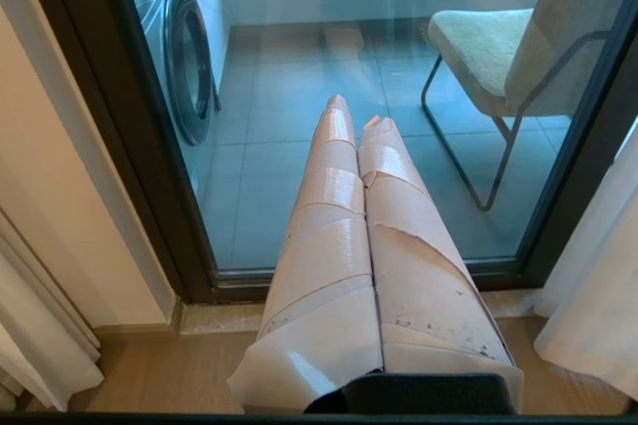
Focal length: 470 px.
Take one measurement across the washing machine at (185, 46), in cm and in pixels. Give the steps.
Real size ≈ 10.4 cm
Edges: (151, 55), (207, 41)
Apparent size = sqrt((207 - 151)^2 + (55 - 41)^2) = 58 px
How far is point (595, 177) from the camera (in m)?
1.019
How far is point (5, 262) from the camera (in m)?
0.878
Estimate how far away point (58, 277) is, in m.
1.084
